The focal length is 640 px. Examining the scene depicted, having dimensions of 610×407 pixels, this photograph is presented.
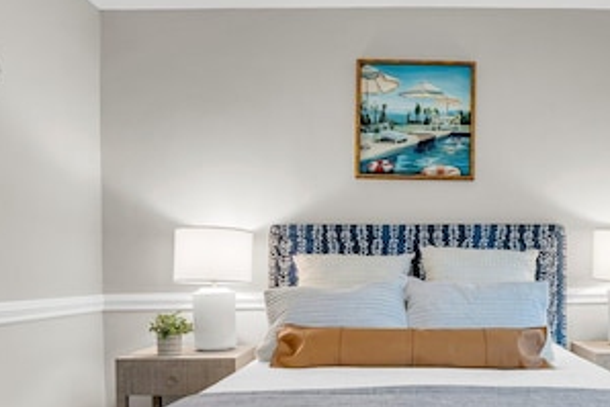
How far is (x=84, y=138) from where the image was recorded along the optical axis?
3.79m

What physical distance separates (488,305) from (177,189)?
193 centimetres

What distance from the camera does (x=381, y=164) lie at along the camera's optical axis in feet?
12.1

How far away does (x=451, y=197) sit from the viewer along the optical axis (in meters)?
3.62

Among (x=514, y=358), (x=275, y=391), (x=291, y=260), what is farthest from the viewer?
(x=291, y=260)

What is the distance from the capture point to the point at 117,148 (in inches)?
154

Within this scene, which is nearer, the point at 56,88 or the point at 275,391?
the point at 275,391

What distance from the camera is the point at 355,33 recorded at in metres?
3.78

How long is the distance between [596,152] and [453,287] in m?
1.35

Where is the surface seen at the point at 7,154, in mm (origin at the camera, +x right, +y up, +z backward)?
(-1269, 187, -3114)

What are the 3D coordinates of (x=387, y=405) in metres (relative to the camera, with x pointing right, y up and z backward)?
(0.24, -0.58, -1.76)

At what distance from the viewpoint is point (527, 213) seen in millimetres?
3558

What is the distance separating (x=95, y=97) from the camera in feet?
12.9

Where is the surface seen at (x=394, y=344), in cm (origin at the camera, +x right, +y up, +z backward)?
(37, -59, -260)

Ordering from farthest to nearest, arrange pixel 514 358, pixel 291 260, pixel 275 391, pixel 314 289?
pixel 291 260 > pixel 314 289 > pixel 514 358 > pixel 275 391

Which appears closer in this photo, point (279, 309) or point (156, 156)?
point (279, 309)

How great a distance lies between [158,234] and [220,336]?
0.82 m

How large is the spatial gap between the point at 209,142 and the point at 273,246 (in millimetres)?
707

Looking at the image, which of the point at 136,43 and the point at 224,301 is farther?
the point at 136,43

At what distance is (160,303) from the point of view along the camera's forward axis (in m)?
3.78

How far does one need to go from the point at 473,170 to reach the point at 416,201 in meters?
0.37

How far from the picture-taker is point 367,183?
12.2 feet

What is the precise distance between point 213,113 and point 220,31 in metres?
0.46
